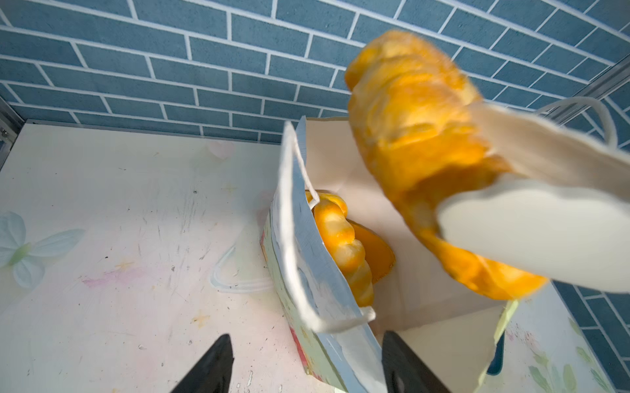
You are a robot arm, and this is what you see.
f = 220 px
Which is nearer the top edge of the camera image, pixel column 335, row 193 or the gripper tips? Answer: pixel column 335, row 193
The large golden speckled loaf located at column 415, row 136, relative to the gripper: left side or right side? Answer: right
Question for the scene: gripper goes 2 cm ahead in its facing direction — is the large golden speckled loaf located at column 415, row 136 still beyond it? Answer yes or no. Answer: no
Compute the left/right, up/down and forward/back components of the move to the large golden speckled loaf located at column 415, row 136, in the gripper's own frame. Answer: right 3.4 cm / up 7.7 cm / forward 0.9 cm
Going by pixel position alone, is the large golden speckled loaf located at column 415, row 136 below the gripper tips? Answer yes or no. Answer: no
